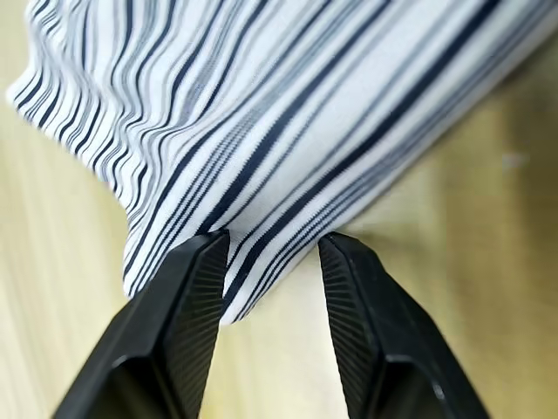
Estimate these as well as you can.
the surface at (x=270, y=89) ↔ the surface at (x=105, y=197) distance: 0.112 m.
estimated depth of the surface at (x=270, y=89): 0.085 m.
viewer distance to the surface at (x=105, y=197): 0.142 m.
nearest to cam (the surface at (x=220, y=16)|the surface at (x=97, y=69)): The surface at (x=220, y=16).
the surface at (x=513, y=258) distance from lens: 0.077 m.
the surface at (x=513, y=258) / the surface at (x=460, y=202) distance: 0.022 m.
